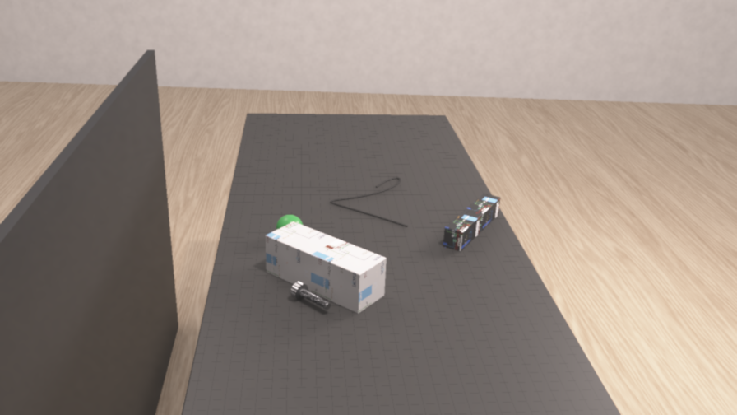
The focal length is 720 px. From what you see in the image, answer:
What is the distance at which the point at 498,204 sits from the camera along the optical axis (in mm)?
1464

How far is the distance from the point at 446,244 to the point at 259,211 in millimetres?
387

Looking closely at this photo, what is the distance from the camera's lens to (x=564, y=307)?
252.2 centimetres

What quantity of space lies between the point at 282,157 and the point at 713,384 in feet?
4.802

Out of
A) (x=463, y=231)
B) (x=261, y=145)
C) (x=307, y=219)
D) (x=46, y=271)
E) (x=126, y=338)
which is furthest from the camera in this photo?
(x=261, y=145)

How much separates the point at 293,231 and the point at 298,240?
0.035 metres

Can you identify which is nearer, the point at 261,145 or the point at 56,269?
the point at 56,269

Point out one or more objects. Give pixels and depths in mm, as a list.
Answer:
- bolt [303, 293]: 1151 mm
- box [471, 222]: 1354 mm

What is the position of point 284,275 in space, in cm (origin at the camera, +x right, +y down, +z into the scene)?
(-14.2, 11.4, 121.5)

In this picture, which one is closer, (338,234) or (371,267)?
(371,267)

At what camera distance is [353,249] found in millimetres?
1176

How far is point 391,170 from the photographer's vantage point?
168.4cm

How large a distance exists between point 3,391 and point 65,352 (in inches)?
9.92

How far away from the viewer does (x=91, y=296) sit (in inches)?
53.56

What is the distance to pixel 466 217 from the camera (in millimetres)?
1372

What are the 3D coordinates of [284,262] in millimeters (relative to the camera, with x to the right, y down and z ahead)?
(-140, 91, 1204)

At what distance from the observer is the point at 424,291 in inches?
47.34

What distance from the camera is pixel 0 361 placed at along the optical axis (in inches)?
37.28
